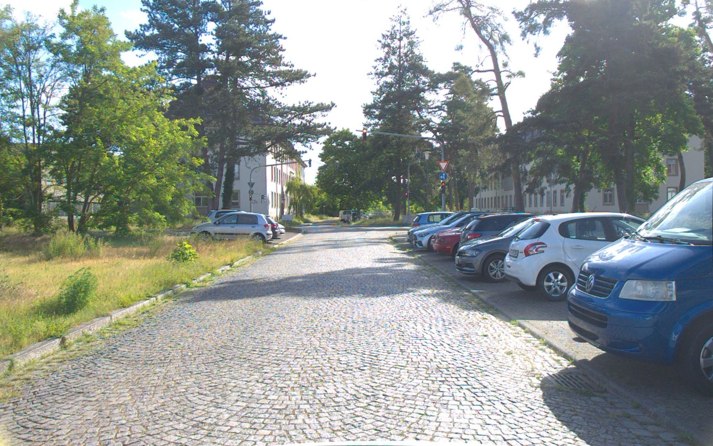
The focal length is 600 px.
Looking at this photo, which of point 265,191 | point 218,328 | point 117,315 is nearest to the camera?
point 218,328

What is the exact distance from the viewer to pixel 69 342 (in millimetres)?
7511

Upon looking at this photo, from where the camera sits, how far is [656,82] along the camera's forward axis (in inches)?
1051

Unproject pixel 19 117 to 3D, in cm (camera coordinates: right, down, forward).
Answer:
(-1563, -442, 2737)

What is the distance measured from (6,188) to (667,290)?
25829 millimetres

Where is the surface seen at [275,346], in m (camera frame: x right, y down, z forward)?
(-0.98, 1.36, 6.75)

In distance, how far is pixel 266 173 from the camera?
76976 millimetres

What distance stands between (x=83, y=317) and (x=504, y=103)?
140 feet

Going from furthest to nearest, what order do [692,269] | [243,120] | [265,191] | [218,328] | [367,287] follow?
1. [265,191]
2. [243,120]
3. [367,287]
4. [218,328]
5. [692,269]

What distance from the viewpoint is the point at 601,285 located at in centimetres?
597

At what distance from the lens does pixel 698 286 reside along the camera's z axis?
5185 millimetres

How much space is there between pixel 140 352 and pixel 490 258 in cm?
864

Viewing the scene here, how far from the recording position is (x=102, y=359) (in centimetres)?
667

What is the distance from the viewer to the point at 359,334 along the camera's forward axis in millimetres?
7535

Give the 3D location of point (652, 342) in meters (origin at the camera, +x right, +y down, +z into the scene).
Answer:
(2.52, 1.02, 5.22)

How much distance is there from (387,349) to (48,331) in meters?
4.21

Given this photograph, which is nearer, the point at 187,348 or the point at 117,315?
the point at 187,348

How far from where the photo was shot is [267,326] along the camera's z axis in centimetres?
799

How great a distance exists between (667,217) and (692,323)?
161 cm

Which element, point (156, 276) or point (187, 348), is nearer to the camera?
point (187, 348)

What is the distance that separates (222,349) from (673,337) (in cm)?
458

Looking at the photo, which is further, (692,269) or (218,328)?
(218,328)

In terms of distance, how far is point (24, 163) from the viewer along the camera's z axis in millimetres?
27574
